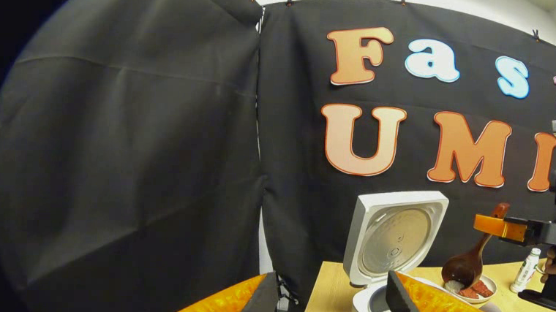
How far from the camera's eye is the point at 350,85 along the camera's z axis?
0.832 meters

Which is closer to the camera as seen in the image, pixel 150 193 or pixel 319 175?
pixel 150 193

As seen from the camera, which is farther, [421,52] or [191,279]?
[421,52]

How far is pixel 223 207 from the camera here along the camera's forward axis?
0.772 m

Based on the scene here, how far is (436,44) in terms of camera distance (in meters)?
0.671

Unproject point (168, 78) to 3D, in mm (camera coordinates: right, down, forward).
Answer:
(-300, -234, 543)

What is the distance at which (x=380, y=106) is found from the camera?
786 millimetres

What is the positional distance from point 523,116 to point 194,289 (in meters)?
1.386

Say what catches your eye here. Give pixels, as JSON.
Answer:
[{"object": "wooden spoon", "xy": [467, 265]}]

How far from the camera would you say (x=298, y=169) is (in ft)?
3.213

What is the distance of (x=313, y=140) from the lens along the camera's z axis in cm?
93.2

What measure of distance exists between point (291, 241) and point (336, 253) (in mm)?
220

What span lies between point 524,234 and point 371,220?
0.872ft

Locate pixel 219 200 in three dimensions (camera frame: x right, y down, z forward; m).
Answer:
(-0.201, 0.162, 0.753)

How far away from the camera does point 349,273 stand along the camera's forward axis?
1.360ft

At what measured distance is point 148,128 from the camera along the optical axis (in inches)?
19.54

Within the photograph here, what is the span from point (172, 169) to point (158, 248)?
0.229m
